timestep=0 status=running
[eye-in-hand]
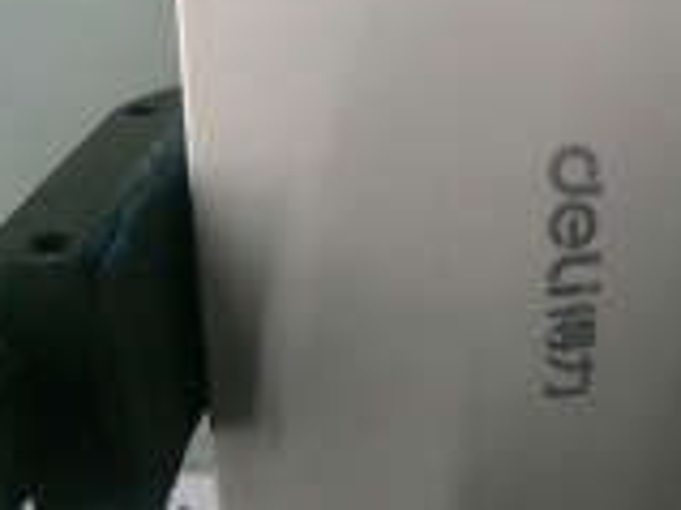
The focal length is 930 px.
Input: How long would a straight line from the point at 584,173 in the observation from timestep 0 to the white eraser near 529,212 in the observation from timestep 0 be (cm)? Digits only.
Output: 0.6
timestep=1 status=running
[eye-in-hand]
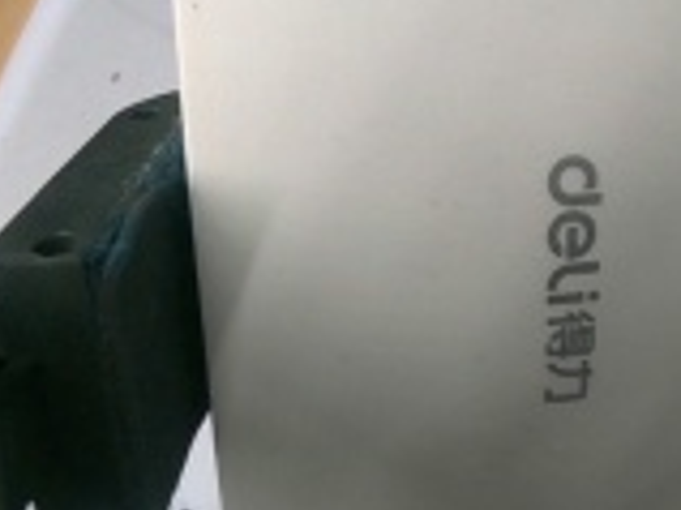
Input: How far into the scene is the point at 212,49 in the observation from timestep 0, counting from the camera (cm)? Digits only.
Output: 8.6
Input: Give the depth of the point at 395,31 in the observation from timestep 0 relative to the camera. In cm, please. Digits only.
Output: 8.3
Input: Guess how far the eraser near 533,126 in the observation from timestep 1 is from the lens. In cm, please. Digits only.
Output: 8.4
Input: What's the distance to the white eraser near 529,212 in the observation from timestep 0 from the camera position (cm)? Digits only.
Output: 8.6
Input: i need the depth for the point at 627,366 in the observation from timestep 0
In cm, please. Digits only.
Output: 9.0
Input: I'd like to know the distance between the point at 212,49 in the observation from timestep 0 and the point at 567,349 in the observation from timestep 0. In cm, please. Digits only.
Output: 4.4
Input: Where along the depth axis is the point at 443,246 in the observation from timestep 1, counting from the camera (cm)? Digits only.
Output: 8.7
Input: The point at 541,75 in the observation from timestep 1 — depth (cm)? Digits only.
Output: 8.2
